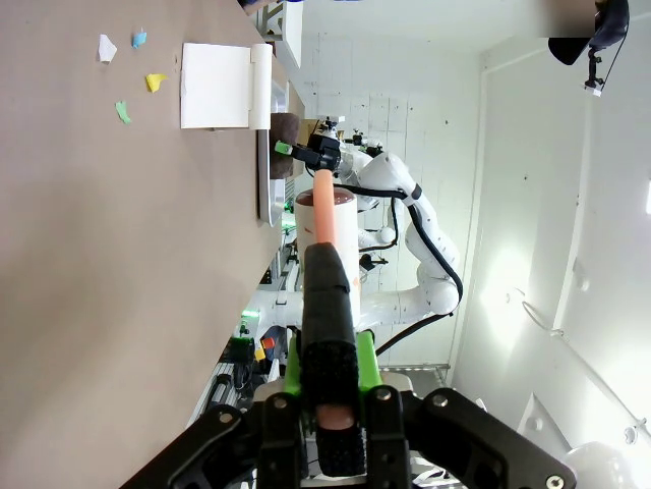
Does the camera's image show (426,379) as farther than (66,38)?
Yes

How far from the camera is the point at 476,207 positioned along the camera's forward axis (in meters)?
4.053

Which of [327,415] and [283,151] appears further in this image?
[283,151]

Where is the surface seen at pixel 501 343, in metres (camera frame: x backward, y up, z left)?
(-3.168, -0.758, -1.597)

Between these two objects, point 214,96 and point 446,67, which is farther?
point 446,67

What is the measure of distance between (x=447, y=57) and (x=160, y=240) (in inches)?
174.14

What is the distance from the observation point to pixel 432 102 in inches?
153.57

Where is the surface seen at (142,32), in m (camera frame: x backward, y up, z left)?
(-0.251, 0.206, 0.169)

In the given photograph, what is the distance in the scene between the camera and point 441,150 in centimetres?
401.5

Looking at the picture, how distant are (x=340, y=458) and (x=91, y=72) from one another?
0.278 meters

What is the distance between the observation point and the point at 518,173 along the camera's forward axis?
2958 mm

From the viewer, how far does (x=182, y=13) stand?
1.058 ft

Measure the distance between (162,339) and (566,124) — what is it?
2778 mm

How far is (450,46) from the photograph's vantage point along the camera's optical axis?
11.952ft

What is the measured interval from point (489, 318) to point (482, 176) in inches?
62.03

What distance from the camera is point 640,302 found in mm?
1447

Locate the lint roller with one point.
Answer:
(322, 209)

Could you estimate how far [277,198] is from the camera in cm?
108.5
